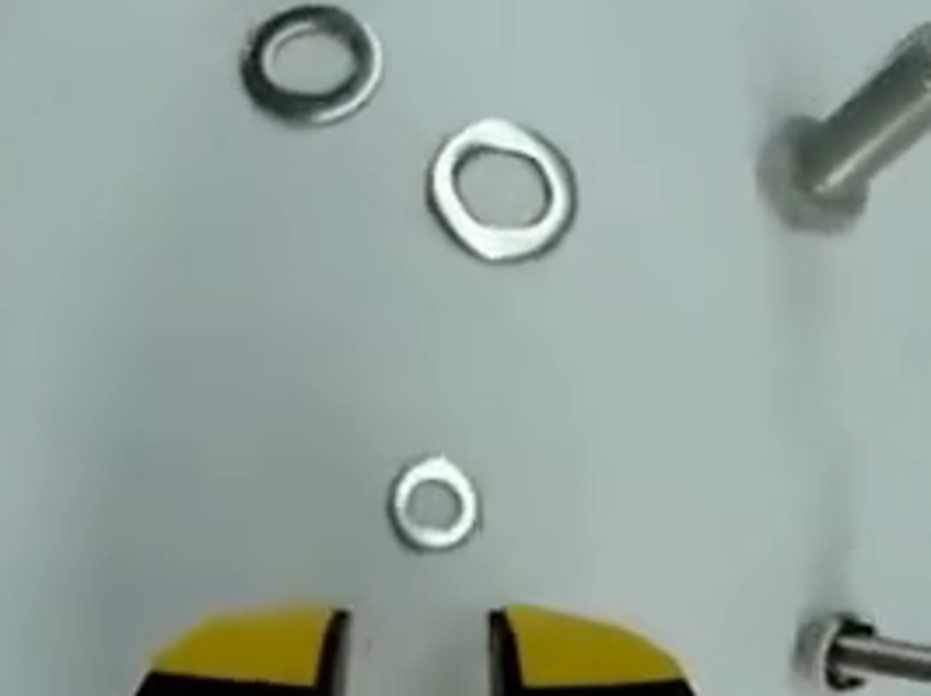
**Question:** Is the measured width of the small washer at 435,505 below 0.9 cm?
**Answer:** no

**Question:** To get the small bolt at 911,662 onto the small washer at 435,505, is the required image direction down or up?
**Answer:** up

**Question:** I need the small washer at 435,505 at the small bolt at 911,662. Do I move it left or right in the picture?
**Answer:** right

